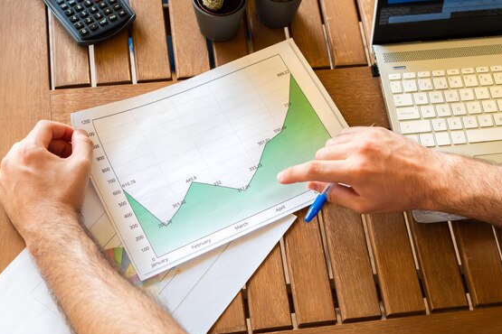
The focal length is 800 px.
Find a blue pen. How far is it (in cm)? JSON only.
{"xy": [318, 203], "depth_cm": 95.1}
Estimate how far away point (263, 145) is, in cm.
99.3
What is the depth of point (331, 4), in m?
1.086
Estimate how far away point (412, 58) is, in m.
1.034
